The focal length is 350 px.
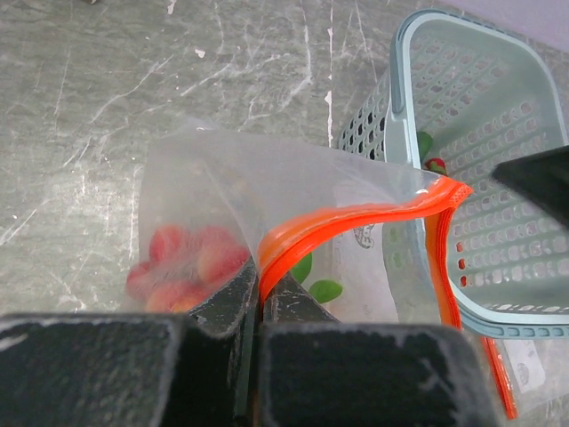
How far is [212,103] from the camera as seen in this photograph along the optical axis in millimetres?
418

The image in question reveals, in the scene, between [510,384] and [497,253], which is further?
[497,253]

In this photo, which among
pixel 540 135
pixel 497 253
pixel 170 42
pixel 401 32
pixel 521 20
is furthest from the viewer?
pixel 521 20

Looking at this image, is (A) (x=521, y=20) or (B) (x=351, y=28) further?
(A) (x=521, y=20)

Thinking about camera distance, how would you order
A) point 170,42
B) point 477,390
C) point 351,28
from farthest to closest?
1. point 351,28
2. point 170,42
3. point 477,390

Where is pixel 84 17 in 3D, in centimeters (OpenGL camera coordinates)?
(-22.9, 22.9, -39.7)

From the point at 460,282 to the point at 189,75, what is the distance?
0.419m

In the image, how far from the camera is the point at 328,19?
525 mm

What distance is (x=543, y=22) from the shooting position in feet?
2.197

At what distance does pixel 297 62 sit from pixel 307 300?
446 millimetres

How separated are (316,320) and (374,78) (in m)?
0.508

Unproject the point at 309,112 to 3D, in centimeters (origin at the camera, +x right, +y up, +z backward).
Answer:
(3.5, 13.7, -46.1)

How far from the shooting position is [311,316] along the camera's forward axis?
0.088 metres

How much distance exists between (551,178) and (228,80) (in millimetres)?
354

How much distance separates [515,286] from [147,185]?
395 mm

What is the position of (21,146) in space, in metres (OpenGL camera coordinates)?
(-0.255, 0.068, -0.336)

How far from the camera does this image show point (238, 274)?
0.130 metres

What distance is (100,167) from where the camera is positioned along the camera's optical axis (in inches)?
13.93

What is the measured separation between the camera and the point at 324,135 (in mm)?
457

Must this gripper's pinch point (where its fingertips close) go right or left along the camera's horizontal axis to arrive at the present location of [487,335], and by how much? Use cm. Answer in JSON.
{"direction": "right", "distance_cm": 13.9}

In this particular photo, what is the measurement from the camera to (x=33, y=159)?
1.101ft

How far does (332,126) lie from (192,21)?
0.740 feet

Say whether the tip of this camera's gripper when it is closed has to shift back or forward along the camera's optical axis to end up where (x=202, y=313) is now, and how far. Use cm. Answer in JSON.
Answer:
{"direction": "back", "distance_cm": 6.1}

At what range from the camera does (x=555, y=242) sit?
33.4 centimetres

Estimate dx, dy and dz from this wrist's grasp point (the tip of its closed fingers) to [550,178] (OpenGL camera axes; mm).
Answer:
(167, 42, -67)

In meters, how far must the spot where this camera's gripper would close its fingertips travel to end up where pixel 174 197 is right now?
0.216

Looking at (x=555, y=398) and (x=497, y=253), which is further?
(x=555, y=398)
